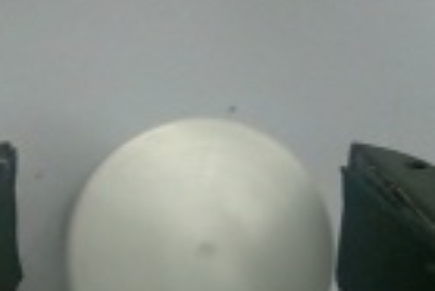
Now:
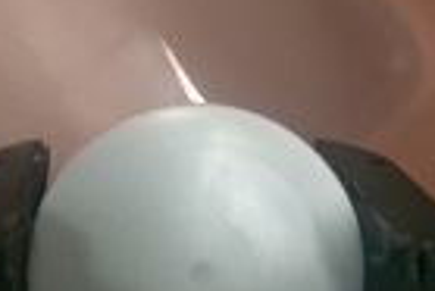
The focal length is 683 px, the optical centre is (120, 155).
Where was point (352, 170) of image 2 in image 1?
on the gripper
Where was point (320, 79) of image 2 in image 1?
out of view
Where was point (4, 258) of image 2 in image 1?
on the gripper
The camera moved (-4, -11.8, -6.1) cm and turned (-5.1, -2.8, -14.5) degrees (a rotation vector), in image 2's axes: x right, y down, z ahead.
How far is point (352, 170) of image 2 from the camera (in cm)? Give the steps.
In image 1: it moves with the camera, so can't triangulate
Depth by eye ≈ 9.3 cm
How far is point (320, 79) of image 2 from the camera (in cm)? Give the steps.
In image 1: out of view, so can't triangulate
Depth by eye ≈ 21.4 cm
